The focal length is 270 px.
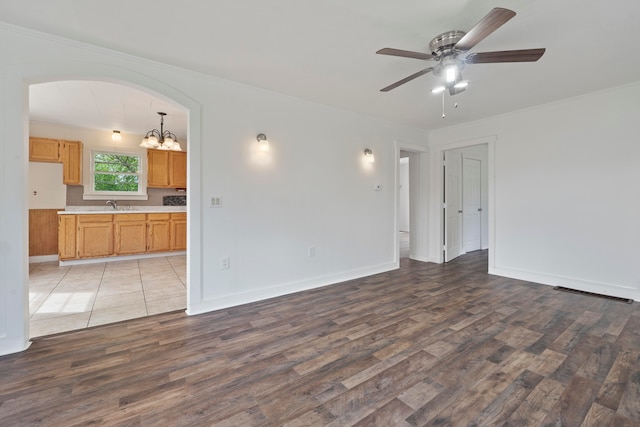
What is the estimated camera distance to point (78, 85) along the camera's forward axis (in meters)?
3.41

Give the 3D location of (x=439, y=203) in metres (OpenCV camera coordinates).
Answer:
(2.31, -0.19, 5.22)

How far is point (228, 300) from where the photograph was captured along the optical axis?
3.12 metres

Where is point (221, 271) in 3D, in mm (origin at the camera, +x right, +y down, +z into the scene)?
(-1125, 662, 3086)

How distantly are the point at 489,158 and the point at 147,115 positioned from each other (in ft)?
19.0

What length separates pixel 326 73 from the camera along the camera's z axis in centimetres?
291

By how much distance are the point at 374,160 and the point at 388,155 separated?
1.22 feet

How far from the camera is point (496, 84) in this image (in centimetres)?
316

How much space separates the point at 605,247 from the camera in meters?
3.44

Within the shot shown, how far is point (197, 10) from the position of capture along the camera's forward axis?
1.97 m

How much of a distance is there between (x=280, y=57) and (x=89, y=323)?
3211 mm

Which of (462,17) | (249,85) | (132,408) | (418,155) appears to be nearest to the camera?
(132,408)

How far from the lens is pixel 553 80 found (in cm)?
308

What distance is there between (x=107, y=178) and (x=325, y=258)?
525cm

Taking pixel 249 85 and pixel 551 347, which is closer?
pixel 551 347

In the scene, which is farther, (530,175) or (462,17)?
(530,175)

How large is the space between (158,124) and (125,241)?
2.45 metres

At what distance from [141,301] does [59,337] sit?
0.89 m

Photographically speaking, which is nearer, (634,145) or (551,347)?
(551,347)

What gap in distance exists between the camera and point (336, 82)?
3.13m

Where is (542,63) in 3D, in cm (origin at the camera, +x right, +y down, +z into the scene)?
(222, -149, 269)

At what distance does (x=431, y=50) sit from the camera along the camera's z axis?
2.39 m

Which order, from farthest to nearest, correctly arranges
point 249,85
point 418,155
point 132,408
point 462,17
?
point 418,155 > point 249,85 > point 462,17 > point 132,408
